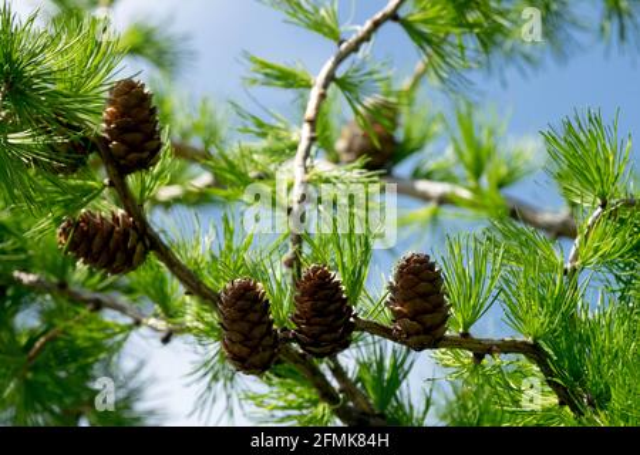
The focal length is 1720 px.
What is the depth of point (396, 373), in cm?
70.4
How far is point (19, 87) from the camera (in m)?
0.57
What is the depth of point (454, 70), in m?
0.82
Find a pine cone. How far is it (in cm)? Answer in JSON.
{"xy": [248, 327], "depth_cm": 55.7}
